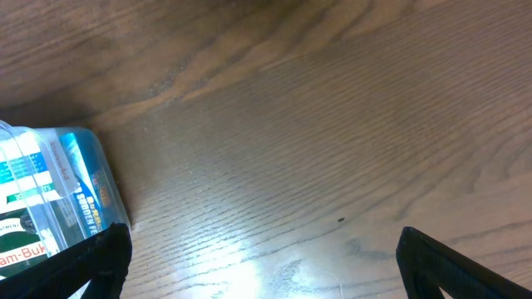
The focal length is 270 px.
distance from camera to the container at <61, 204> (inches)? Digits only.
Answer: 7.7
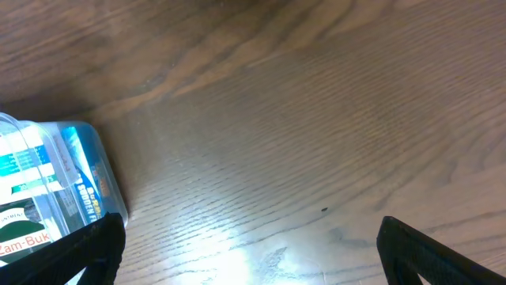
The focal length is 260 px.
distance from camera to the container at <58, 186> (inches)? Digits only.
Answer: 7.6
